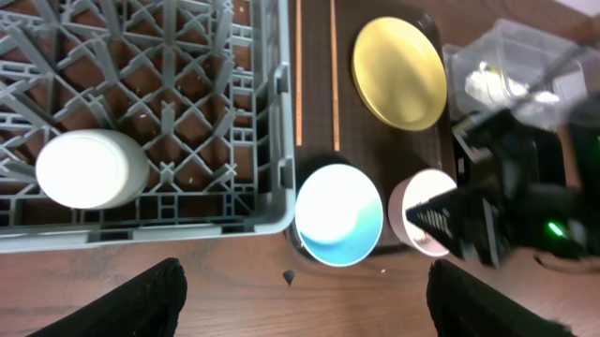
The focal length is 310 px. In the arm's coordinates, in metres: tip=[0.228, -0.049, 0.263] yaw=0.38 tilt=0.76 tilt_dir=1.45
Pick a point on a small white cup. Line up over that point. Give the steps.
Small white cup: pixel (92, 168)
Spot straight below the gripper: (198, 240)
Error right in the picture ~ -0.090 m
Error up in the picture ~ 0.055 m
Picture right, in the arm's axes = (cos(yaw), sin(yaw)) = (cos(0.38), sin(0.38)) = (0.929, 0.371)
Picture up, in the arm's axes = (-sin(yaw), cos(yaw)) = (-0.371, 0.929)
Move = error right * picture right + error up * picture up = -0.090 * (0.929, 0.371) + 0.055 * (-0.371, 0.929) = (-0.104, 0.018) m
Target = tip + move = (0.228, -0.049) + (-0.104, 0.018) = (0.124, -0.031) m
Length of the move = sqrt((-0.104)**2 + 0.018**2) = 0.106 m
Lined up to begin with (within 0.02 m)? 0.106 >= 0.02, so no
